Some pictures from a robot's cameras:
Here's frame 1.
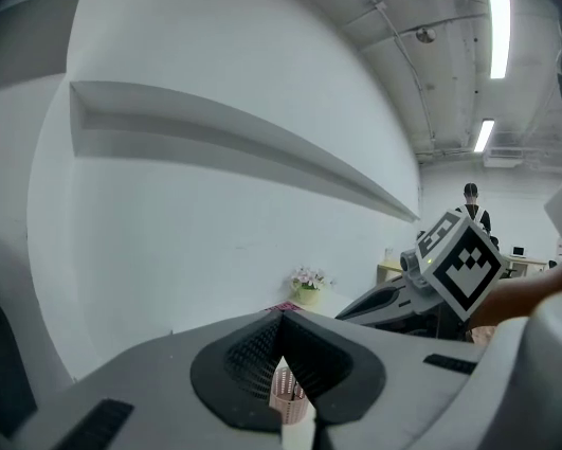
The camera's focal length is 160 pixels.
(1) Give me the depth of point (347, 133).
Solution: roughly 790 millimeters
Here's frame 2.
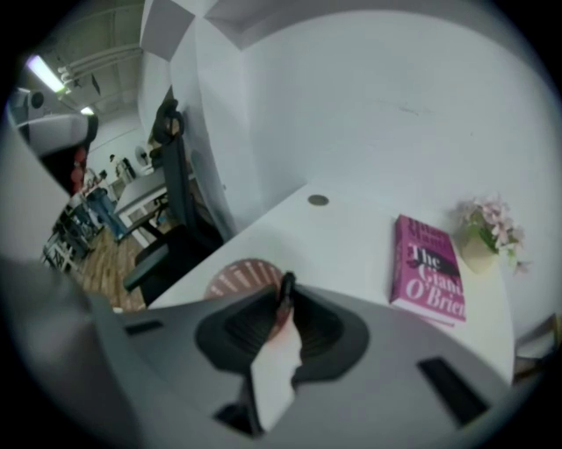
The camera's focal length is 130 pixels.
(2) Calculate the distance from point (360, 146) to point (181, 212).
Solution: roughly 723 millimeters
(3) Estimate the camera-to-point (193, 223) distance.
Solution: roughly 534 millimeters
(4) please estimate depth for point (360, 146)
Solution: roughly 317 millimeters
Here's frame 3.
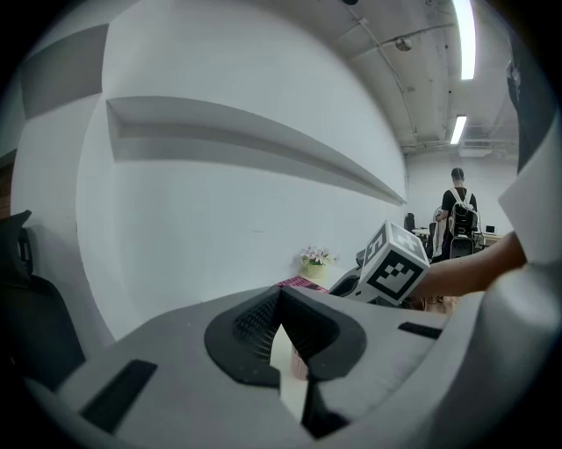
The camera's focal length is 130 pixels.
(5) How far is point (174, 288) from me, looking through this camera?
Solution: roughly 406 millimeters
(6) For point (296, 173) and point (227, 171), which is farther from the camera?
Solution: point (296, 173)
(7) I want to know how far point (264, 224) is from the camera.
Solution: roughly 614 millimeters
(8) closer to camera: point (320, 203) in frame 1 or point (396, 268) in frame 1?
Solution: point (320, 203) in frame 1
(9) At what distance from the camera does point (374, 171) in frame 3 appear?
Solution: roughly 1025 millimeters
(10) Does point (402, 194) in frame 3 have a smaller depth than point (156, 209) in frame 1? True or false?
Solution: false
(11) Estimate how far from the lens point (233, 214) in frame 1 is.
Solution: roughly 579 millimeters
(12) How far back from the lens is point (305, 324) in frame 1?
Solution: roughly 83 millimeters
